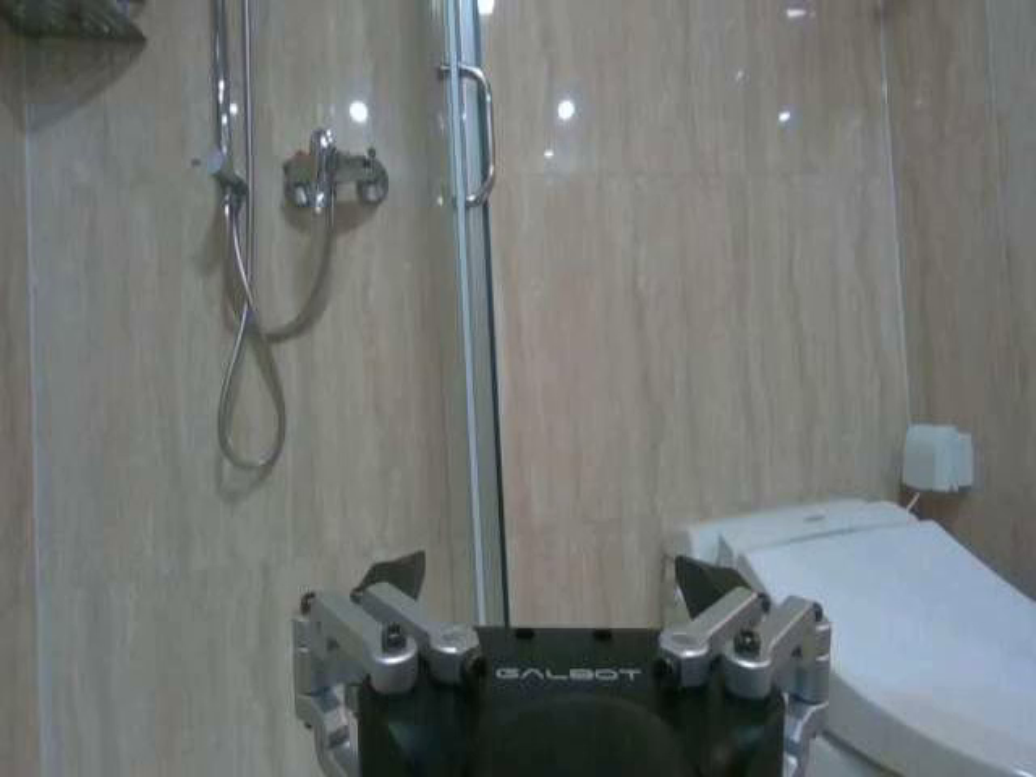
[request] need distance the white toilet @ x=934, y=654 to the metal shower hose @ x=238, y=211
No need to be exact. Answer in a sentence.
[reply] The metal shower hose @ x=238, y=211 lies at a distance from the white toilet @ x=934, y=654 of about 128cm.
